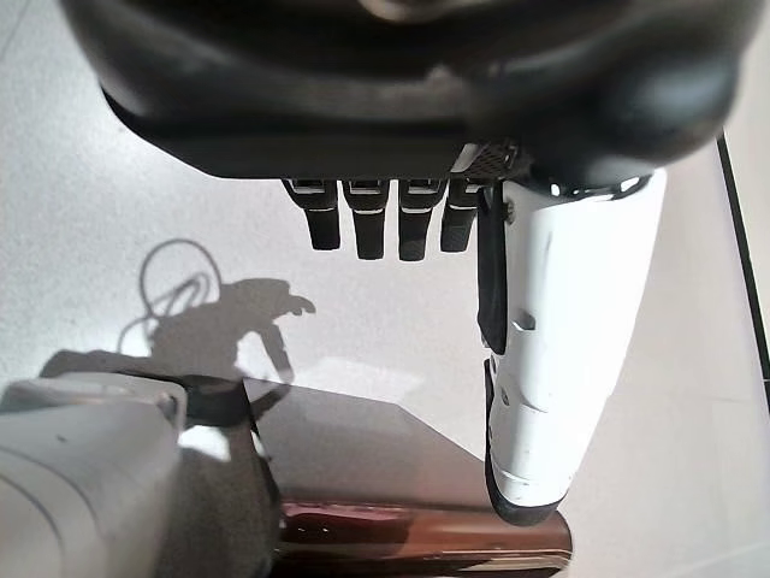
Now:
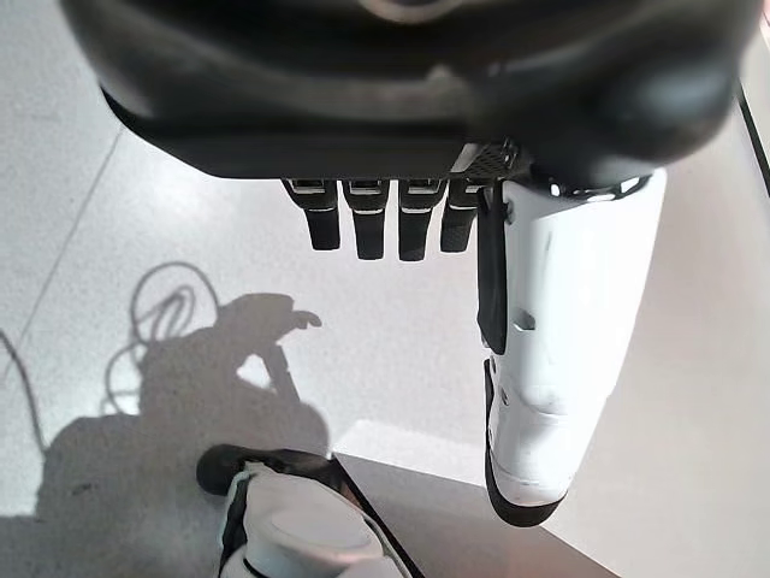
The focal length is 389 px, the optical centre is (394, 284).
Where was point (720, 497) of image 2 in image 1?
[636, 415]
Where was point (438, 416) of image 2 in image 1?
[355, 343]
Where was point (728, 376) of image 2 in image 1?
[654, 307]
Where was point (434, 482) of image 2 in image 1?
[350, 402]
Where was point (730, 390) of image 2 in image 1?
[655, 320]
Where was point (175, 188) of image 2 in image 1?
[61, 119]
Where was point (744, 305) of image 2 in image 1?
[676, 241]
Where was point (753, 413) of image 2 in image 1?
[676, 341]
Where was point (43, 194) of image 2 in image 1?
out of view
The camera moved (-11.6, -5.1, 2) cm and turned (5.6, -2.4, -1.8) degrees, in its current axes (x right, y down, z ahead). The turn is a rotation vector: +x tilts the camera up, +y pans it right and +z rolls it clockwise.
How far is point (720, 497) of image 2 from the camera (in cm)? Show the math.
Match in image 1: (636, 415)
Lens distortion: small
Without the rotation = (636, 415) rotated by (-5.6, 2.4, 1.8) degrees = (665, 472)
Parallax in x = 665 - 720 = -55 px
Pixels from centre = 665 - 394 = 271 px
Depth = (focal length · move right - pixels from centre · move ahead) / parallax = (389 · (-11.6) - 271 · 2) / (-55) = (-4512.4 - 542) / (-55) = -5054.4 / (-55) = 91.9 cm
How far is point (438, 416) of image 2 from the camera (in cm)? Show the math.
Match in image 1: (355, 343)
Lens distortion: small
Without the rotation = (355, 343) rotated by (-5.6, 2.4, 1.8) degrees = (368, 381)
Parallax in x = 368 - 438 = -70 px
Pixels from centre = 368 - 394 = -26 px
Depth = (focal length · move right - pixels from centre · move ahead) / parallax = (389 · (-11.6) - (-26) · 2) / (-70) = (-4512.4 - (-52)) / (-70) = -4460.4 / (-70) = 63.7 cm
